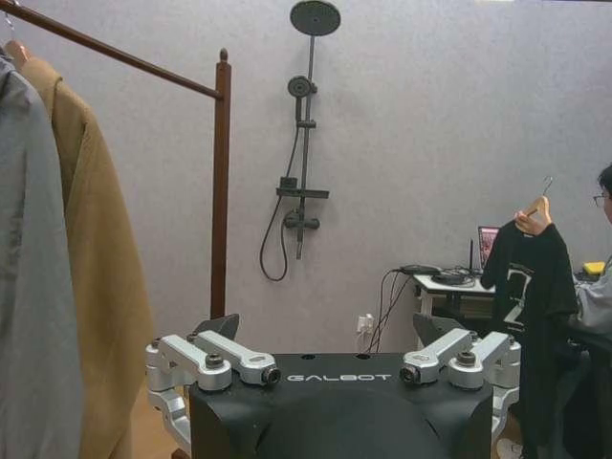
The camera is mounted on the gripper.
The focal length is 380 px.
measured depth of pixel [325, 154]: 2.04 meters
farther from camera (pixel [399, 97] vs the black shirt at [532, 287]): pixel [399, 97]
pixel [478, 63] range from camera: 1.97 meters
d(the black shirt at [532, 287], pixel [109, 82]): 2.24 meters
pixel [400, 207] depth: 2.06 meters
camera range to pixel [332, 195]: 2.06 meters
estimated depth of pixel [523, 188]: 2.03 meters
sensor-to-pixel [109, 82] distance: 2.05 meters
